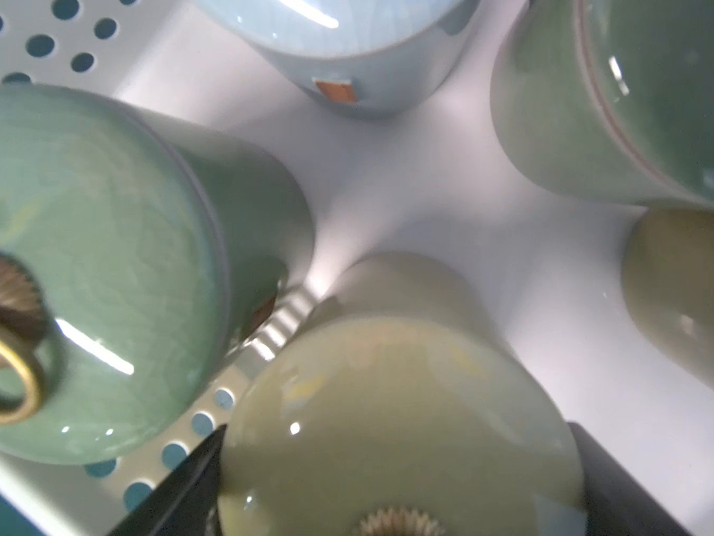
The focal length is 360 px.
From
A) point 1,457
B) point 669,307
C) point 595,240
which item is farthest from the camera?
point 595,240

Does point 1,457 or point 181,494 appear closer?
point 181,494

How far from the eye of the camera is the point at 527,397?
0.223ft

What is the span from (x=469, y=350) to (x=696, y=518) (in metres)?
0.19

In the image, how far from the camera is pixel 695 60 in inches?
2.22

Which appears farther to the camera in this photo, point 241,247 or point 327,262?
point 327,262

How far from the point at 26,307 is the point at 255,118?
109 millimetres

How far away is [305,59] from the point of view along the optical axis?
7.1cm

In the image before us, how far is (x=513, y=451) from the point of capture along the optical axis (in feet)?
0.22

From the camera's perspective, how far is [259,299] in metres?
0.10

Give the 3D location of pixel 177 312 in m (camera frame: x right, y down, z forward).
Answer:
(-0.035, 0.008, 0.072)

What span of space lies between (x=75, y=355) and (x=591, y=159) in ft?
0.40

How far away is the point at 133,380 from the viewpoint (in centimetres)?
7.5

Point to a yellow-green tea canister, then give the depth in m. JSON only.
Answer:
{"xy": [394, 434], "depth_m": 0.068}

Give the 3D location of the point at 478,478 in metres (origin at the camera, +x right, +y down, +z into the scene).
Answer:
(0.023, 0.036, 0.066)

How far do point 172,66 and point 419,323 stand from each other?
152 millimetres

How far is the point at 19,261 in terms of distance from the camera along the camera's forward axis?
0.07m

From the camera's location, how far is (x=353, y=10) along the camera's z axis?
64 millimetres
